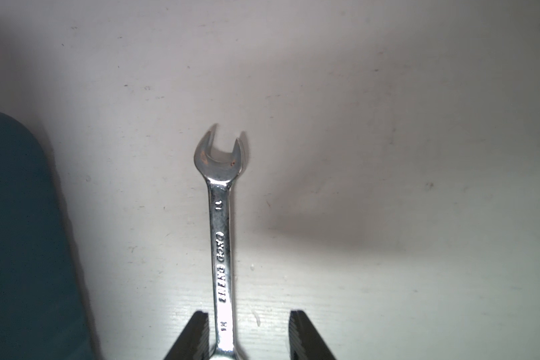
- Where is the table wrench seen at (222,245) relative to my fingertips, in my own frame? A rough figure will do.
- 1 cm left, 0 cm up, 4 cm forward
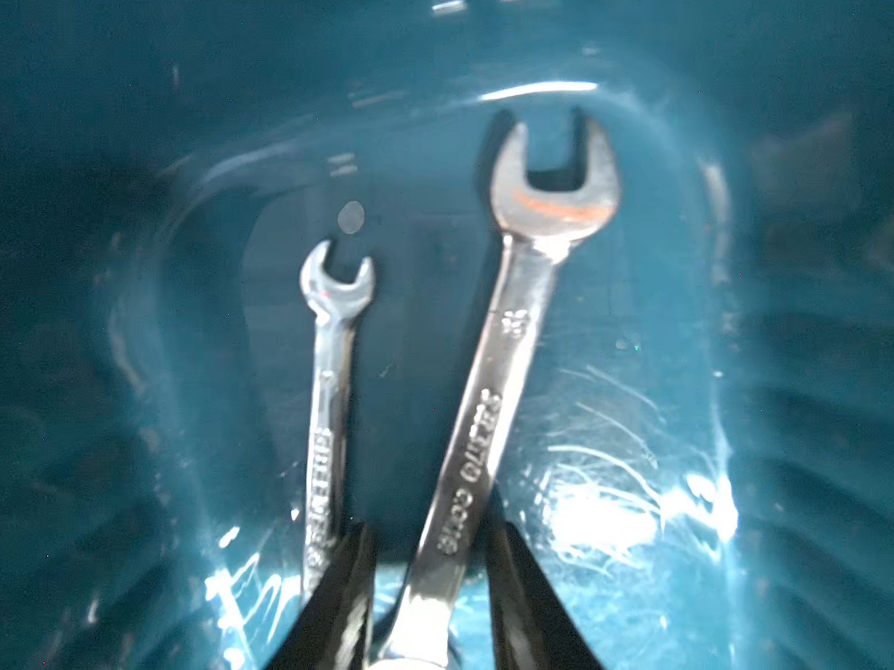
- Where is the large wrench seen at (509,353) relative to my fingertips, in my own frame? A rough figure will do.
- 2 cm right, 4 cm up, 1 cm forward
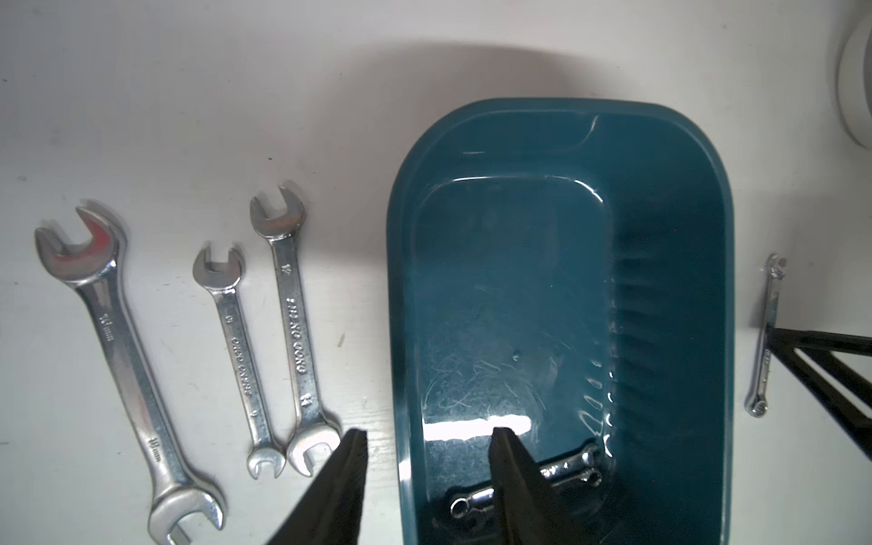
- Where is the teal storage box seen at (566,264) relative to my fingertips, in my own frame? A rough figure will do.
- 9 cm right, 0 cm up, 11 cm forward
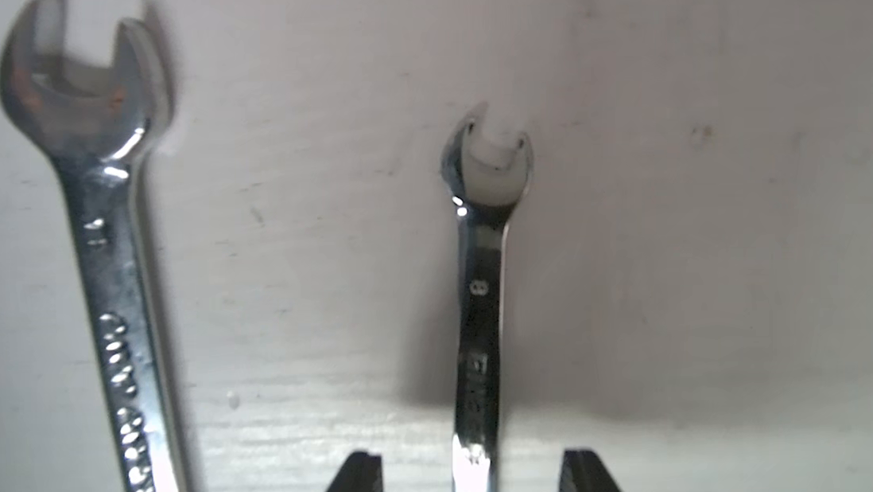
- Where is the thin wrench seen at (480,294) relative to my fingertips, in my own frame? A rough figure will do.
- 0 cm right, 2 cm up, 2 cm forward
